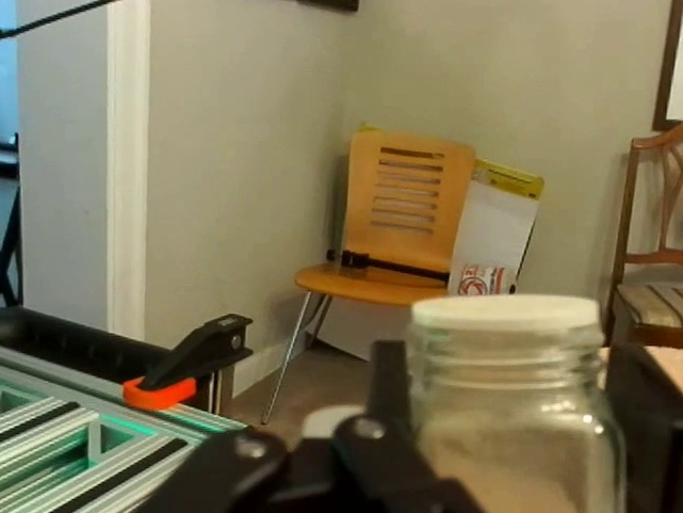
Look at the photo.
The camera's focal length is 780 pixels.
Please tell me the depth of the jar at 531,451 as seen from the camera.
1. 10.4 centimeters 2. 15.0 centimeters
2. 15.0 centimeters
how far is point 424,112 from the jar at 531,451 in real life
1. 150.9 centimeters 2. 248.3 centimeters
2. 248.3 centimeters
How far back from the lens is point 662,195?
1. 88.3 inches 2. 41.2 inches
1. 88.3 inches
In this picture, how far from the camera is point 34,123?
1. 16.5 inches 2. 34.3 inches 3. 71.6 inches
3. 71.6 inches
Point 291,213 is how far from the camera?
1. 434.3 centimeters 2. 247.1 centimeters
2. 247.1 centimeters
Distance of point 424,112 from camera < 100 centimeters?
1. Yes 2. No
2. No
